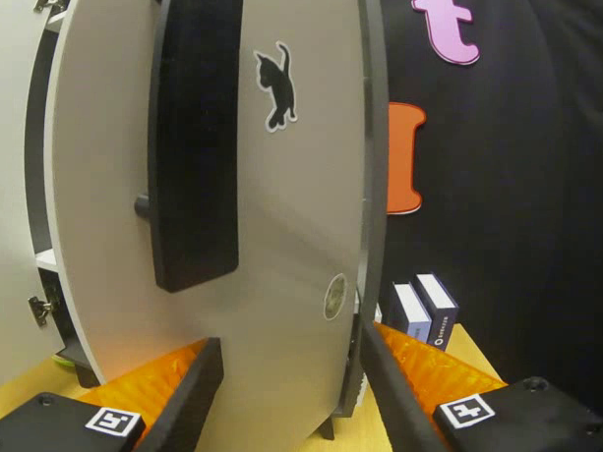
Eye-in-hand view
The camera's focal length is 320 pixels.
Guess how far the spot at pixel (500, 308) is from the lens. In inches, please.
30.1 in

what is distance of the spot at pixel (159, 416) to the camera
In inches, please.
3.0 in

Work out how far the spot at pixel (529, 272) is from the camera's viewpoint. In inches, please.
28.6 in

